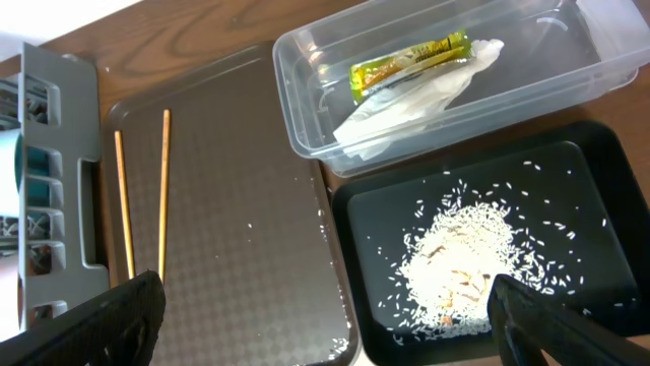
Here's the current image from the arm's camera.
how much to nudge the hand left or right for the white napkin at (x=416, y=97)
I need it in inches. 3.9 inches to the right.
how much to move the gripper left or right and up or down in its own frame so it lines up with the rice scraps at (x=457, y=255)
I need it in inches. 5.5 inches to the right; 5.5 inches down.
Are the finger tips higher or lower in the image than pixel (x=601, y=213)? Lower.
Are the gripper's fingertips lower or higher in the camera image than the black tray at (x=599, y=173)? Lower.
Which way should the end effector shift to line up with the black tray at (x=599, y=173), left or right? Right.
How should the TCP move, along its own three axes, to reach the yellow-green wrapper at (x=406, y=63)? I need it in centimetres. 9.1 centimetres to the right; 3.9 centimetres up; 31.3 centimetres forward.
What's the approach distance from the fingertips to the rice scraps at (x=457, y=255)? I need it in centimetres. 20.8 centimetres.
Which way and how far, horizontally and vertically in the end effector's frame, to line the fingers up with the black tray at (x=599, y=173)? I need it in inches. 10.7 inches to the right; 2.2 inches down.
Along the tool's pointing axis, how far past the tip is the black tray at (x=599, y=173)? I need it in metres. 0.226 metres.
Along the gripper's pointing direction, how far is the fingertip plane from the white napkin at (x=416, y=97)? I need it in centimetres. 28.8 centimetres.
